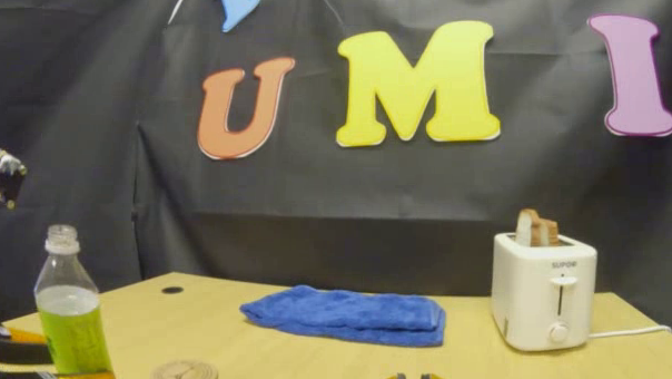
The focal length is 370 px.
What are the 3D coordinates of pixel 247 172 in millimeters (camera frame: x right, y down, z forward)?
(-234, -53, 911)

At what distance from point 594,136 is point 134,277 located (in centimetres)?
135.0

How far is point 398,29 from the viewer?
2.497 ft

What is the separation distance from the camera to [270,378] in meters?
0.39

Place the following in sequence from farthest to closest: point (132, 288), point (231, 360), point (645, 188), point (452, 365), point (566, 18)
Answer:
point (132, 288) → point (566, 18) → point (645, 188) → point (231, 360) → point (452, 365)

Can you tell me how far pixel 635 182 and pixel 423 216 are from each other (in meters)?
0.44

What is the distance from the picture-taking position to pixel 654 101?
45.0 cm

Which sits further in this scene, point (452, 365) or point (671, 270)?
point (671, 270)

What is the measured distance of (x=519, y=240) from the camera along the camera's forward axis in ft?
1.77

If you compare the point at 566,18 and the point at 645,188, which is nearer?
the point at 645,188

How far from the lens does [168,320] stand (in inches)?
23.01

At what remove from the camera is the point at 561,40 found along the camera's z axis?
0.57 metres

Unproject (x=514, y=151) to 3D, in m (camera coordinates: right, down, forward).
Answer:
(0.343, -0.092, 0.623)

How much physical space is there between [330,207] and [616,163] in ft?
2.01

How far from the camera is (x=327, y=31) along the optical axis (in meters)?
0.86

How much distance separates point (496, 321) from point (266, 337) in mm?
391

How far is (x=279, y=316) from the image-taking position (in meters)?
0.59

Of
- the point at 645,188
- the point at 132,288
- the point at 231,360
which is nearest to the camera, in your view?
the point at 231,360

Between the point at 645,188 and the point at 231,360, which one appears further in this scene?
the point at 645,188

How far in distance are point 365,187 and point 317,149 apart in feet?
0.53

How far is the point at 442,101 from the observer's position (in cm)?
70.3

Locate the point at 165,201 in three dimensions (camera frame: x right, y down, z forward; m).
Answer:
(-0.561, 0.029, 1.058)

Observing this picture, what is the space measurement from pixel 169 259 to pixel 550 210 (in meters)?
1.08
